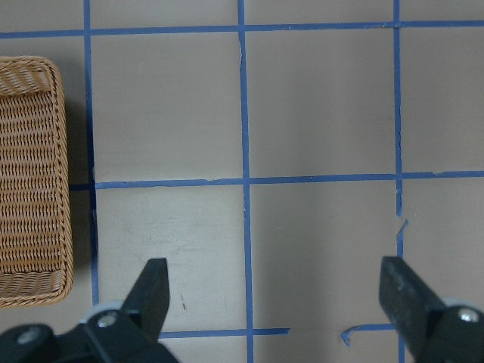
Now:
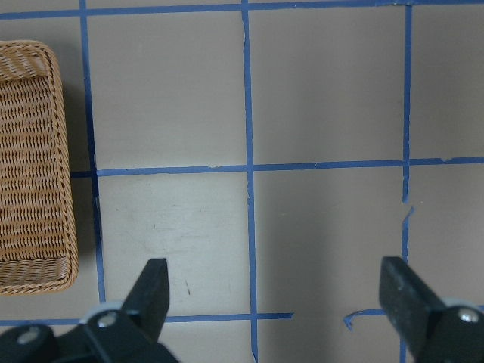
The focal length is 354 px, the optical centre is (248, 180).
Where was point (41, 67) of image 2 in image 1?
[44, 82]
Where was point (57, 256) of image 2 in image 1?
[52, 269]
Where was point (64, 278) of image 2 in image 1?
[58, 290]
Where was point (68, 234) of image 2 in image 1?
[64, 245]
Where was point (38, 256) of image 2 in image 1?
[32, 269]
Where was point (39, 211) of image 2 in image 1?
[36, 223]
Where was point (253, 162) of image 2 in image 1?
[249, 175]
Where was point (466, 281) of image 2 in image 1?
[462, 295]
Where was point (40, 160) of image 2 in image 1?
[39, 173]
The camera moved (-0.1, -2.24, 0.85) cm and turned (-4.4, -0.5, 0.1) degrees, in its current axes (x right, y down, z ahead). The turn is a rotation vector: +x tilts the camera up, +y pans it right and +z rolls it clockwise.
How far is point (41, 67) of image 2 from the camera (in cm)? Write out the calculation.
Same point in image 1: (44, 82)
Lens distortion: small
With the camera's turn undone = (44, 82) rotated by (4.4, 0.5, -0.1) degrees = (43, 53)
Disparity in y = 53 - 67 = -14 px
Pixels from centre = 53 - 180 = -127 px
Depth = (focal length * move down - pixels from centre * move ahead) / disparity = (354 * (-2.24) - (-127) * 0.85) / (-14) = (-792.96 - (-107.95)) / (-14) = -685.01 / (-14) = 48.9 cm
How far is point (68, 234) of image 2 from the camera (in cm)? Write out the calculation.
Same point in image 1: (64, 245)
Lens distortion: small
With the camera's turn undone = (64, 245) rotated by (4.4, 0.5, -0.1) degrees = (70, 217)
Disparity in y = 217 - 234 = -17 px
Pixels from centre = 217 - 180 = 37 px
Depth = (focal length * move down - pixels from centre * move ahead) / disparity = (354 * (-2.24) - 37 * 0.85) / (-17) = (-792.96 - 31.45) / (-17) = -824.41 / (-17) = 48.5 cm
